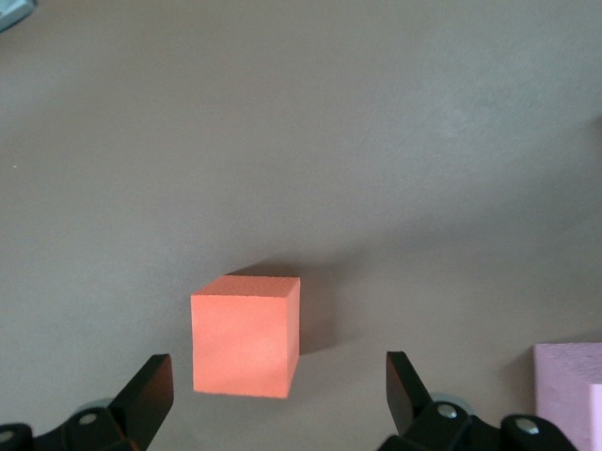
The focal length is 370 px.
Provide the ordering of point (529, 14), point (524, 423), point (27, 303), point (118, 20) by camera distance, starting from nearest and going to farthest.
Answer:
point (524, 423)
point (529, 14)
point (118, 20)
point (27, 303)

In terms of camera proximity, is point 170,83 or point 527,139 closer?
point 527,139

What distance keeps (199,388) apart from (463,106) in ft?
0.833

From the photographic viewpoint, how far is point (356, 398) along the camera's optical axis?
0.888 feet

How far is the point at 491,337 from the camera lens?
0.259 metres

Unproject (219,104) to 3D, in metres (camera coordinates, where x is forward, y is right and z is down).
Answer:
(0.272, -0.063, -0.092)

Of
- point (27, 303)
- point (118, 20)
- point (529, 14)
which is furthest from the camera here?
point (27, 303)

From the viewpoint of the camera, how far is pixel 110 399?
294 mm

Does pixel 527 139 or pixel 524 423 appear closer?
pixel 524 423

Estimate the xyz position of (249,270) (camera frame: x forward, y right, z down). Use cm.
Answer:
(27.6, -4.0, 3.3)

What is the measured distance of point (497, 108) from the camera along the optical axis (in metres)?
0.249

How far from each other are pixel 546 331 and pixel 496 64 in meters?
0.190

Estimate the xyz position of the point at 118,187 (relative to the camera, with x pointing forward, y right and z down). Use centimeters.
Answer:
(28.4, -14.5, -3.1)

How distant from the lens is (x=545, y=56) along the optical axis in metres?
0.244

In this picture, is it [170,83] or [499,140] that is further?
[170,83]

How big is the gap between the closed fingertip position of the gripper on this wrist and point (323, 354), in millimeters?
117

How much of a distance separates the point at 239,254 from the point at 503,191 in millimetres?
195

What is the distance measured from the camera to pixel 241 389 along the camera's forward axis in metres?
0.217

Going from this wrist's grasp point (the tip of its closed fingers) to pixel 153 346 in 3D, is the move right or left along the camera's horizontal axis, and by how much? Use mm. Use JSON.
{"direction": "left", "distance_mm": 108}

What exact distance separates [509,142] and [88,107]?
0.315 metres

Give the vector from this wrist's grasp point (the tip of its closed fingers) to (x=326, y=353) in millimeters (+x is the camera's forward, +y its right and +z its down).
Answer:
(108, 28, 35)

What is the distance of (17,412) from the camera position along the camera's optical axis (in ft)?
1.005

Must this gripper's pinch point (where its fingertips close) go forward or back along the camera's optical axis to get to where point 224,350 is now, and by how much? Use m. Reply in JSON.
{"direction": "forward", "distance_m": 0.052}

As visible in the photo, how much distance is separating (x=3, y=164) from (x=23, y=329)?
0.137m

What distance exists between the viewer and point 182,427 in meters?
0.287

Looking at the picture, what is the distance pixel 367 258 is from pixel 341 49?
15.2 centimetres

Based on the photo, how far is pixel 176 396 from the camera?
28.7 centimetres
